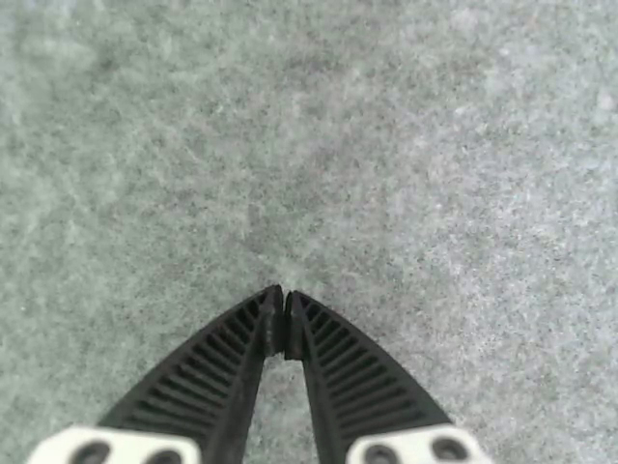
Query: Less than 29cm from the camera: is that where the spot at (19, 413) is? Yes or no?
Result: Yes
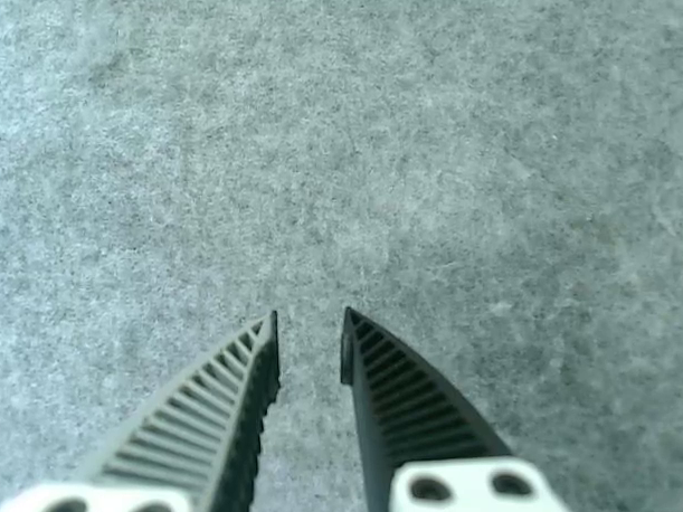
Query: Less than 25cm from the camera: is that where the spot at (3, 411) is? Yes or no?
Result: Yes
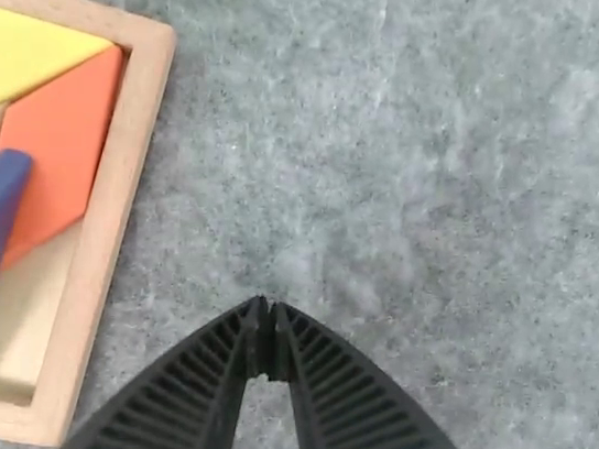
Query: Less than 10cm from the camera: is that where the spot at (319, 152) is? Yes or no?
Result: No
